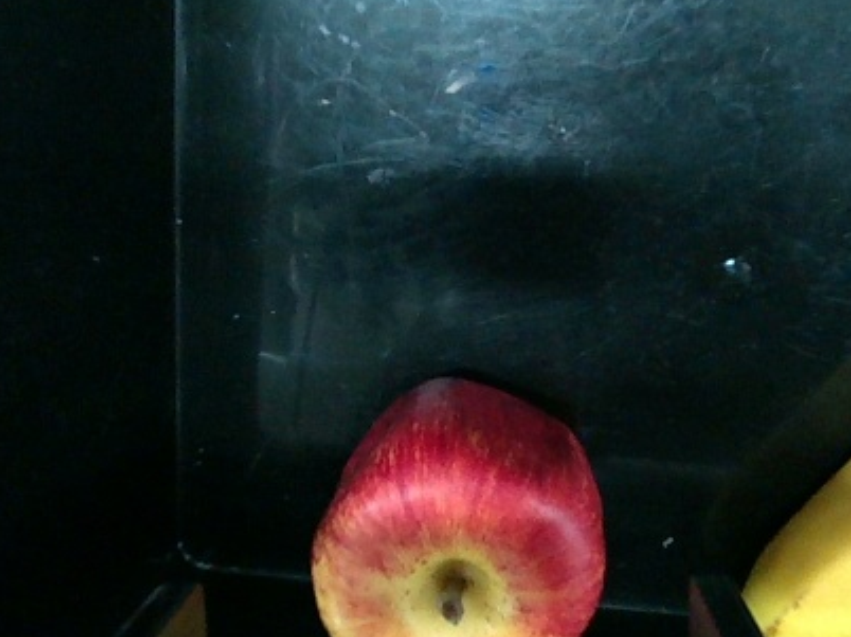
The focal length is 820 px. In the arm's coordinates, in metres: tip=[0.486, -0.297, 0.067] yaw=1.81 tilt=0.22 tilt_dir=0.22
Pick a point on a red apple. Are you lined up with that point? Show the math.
Red apple: pixel (458, 542)
Going straight down, the gripper lands at: (455, 563)
Offset right in the image ≈ 0.001 m
Offset up in the image ≈ 0.006 m
Image right, in the arm's axes = (cos(yaw), sin(yaw)) = (cos(1.81), sin(1.81)) = (-0.237, 0.972)
Image up, in the arm's axes = (-sin(yaw), cos(yaw)) = (-0.972, -0.237)
Move = offset right · image right + offset up · image up = 0.001 · (-0.237, 0.972) + 0.006 · (-0.972, -0.237) = (-0.006, 0.000) m
Target = tip + move = (0.486, -0.297) + (-0.006, 0.000) = (0.480, -0.297) m
Length of the move = √((-0.006)² + 0.000²) = 0.006 m
Lined up (within 0.02 m)? 0.006 < 0.02, so yes
